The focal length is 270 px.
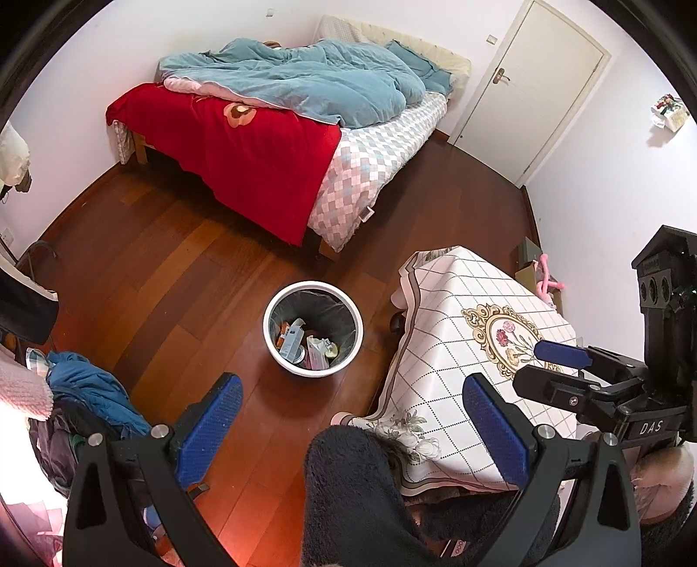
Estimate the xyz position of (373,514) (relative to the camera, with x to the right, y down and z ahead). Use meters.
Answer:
(0.031, 0.305, 0.282)

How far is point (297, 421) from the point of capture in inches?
29.61

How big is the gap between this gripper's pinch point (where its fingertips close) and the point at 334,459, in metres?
0.32

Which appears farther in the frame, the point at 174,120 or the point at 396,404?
the point at 174,120

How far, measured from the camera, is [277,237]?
3.535 feet

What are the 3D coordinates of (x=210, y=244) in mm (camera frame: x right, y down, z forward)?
(-579, -212, 972)

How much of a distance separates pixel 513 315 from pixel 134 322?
121.8 cm

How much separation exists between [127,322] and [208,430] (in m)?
0.99

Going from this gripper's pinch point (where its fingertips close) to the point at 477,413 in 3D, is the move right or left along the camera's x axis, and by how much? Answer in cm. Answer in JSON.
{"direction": "right", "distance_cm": 5.2}

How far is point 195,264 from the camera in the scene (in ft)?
2.99

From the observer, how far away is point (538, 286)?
1189 millimetres

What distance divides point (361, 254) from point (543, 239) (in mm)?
1465

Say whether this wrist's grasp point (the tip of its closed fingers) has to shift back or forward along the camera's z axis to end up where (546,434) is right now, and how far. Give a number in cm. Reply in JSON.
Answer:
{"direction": "back", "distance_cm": 6.6}

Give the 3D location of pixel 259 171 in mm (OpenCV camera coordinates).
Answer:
(-311, -423, 794)

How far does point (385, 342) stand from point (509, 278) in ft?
1.62

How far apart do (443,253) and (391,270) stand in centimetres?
42.0

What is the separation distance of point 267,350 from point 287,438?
11.51 inches

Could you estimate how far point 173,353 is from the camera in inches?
28.76

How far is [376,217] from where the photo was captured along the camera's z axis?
4.269 ft

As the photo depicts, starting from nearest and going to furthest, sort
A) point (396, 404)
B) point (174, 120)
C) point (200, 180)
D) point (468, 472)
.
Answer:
point (468, 472) → point (396, 404) → point (174, 120) → point (200, 180)

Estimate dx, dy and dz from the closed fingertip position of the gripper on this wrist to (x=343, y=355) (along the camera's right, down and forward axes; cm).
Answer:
(-2.1, 12.0, 56.6)

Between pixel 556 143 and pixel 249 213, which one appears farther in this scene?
pixel 556 143

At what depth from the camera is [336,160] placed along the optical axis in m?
0.71

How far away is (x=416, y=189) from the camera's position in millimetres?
1551

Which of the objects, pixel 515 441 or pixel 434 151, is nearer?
pixel 515 441

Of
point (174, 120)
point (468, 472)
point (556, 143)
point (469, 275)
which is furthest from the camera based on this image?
point (556, 143)

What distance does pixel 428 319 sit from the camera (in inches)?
24.08
